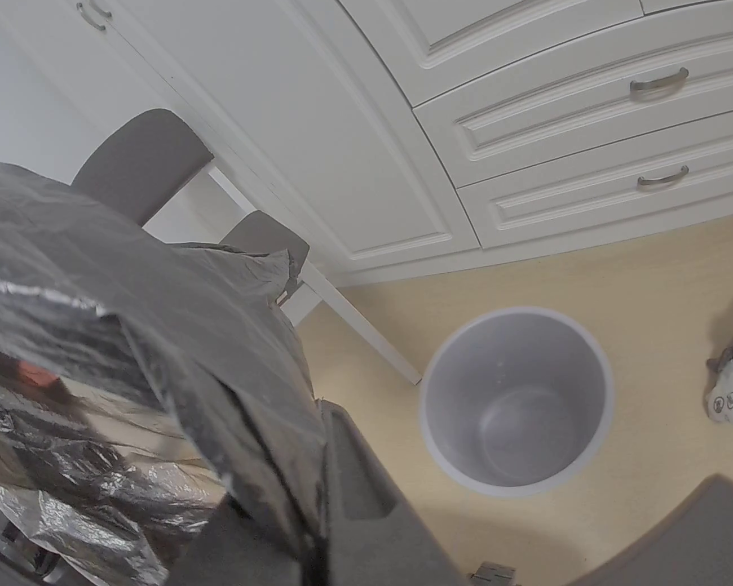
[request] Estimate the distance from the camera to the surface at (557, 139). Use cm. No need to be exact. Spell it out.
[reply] Forty-one centimetres.
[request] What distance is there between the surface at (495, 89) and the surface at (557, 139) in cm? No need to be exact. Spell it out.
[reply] Fourteen centimetres.
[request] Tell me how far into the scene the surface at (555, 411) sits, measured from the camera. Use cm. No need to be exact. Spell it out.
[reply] Forty-six centimetres.
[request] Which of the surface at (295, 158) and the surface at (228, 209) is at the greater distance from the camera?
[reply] The surface at (228, 209).
